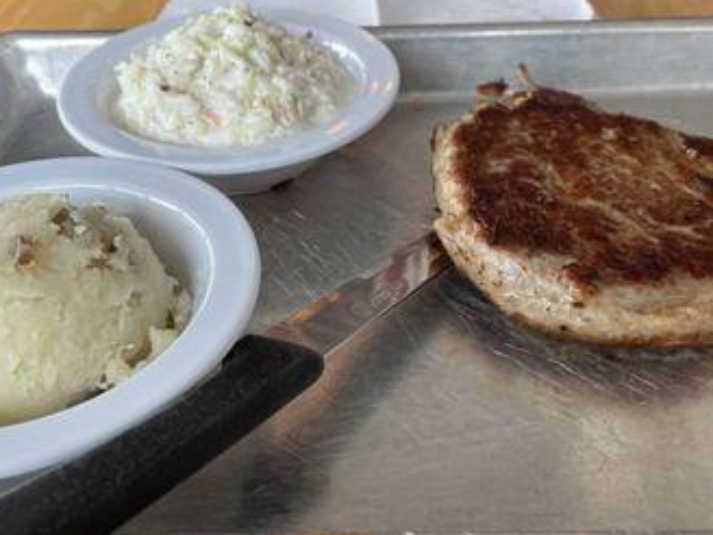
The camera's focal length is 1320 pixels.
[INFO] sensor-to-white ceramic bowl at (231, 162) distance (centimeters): 50
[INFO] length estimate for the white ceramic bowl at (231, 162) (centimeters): 13
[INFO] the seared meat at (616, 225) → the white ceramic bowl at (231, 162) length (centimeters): 14
